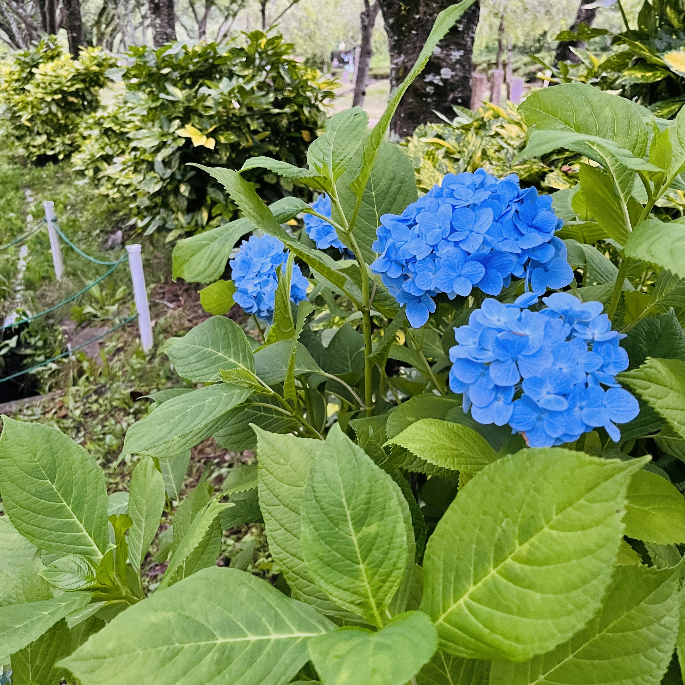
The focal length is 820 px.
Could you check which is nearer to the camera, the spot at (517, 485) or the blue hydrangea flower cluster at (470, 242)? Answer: the spot at (517, 485)
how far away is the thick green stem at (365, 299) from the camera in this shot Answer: 33.0 inches
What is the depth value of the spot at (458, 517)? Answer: 23.0 inches
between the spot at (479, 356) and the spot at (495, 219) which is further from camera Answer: the spot at (495, 219)
